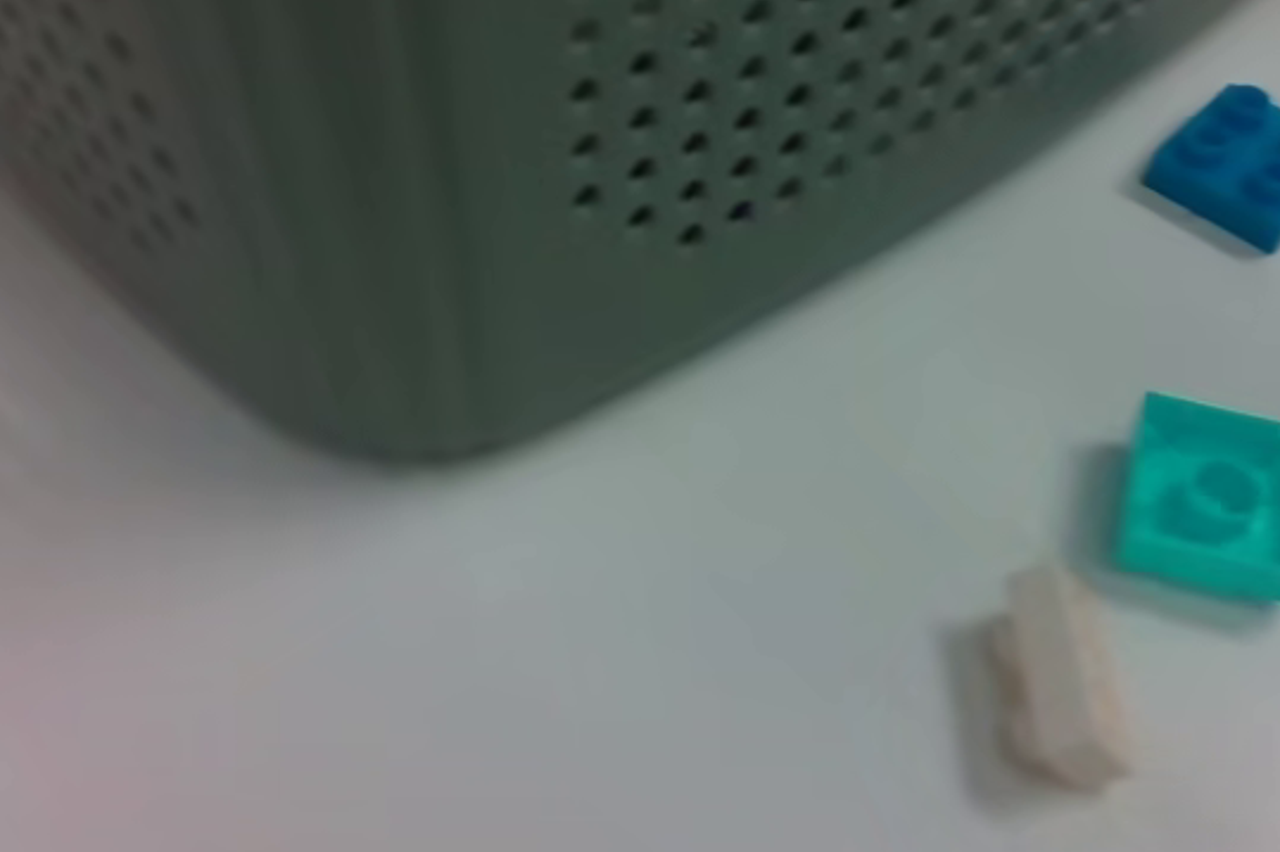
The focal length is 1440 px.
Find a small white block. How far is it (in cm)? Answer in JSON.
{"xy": [1065, 720], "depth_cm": 21.9}
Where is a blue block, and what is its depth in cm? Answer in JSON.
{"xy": [1250, 167], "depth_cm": 30.4}
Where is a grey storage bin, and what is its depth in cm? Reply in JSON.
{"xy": [442, 115], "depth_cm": 18.8}
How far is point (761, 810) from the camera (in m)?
0.223
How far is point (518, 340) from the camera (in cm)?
23.3
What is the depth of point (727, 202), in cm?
24.2
